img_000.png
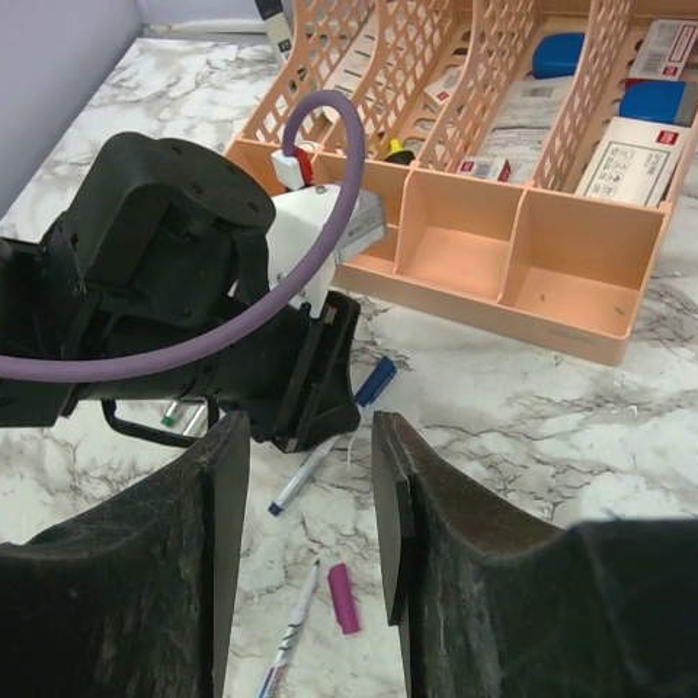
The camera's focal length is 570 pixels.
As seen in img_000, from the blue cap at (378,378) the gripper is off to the left.
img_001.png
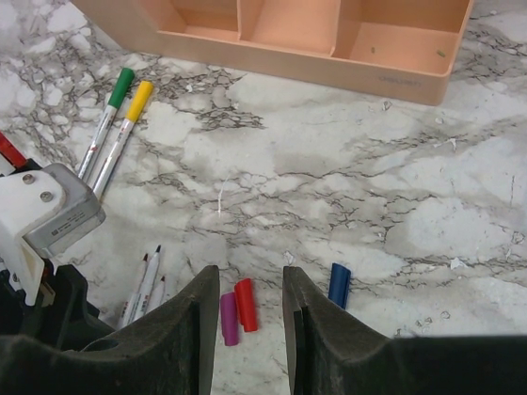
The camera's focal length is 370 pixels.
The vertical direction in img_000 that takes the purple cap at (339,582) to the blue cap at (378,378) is up.
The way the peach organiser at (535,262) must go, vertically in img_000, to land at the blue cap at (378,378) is down.
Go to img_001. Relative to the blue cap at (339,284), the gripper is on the left.
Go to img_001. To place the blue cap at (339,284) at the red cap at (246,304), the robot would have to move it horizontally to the left in the image.
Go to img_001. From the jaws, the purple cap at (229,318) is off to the left as seen in the photo.
